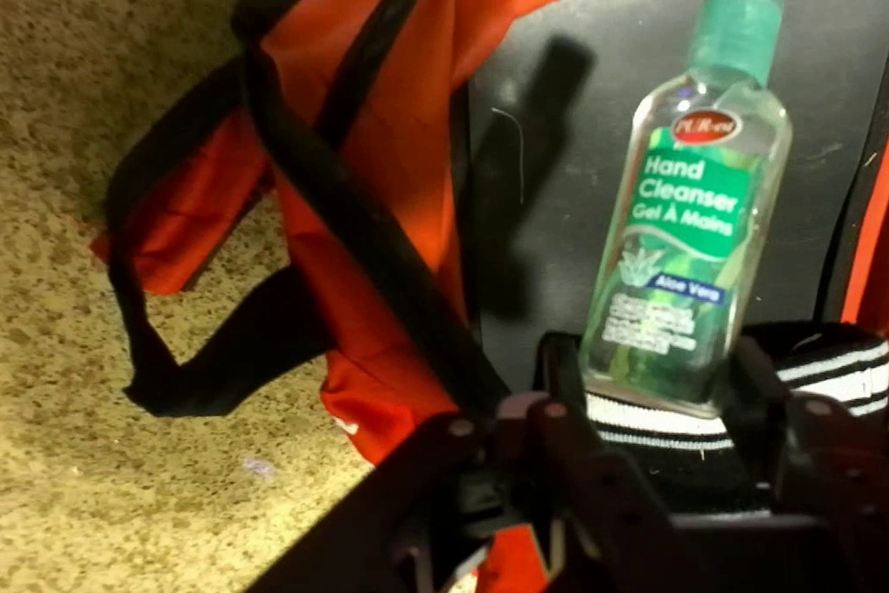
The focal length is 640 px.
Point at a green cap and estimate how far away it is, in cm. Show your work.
Location: (735, 35)
Edges: (695, 29), (776, 44)
Apparent span = √((776 − 695)² + (44 − 29)²) = 82 px
True span ≈ 2.0 cm
Distance from the camera = focal length × true span ÷ apparent span = 640 × 2.0 ÷ 82 = 15.6 cm
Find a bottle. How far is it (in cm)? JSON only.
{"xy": [685, 236], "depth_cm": 14.8}
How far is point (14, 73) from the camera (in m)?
0.26
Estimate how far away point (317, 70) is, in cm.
23.0
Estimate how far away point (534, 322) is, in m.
0.35
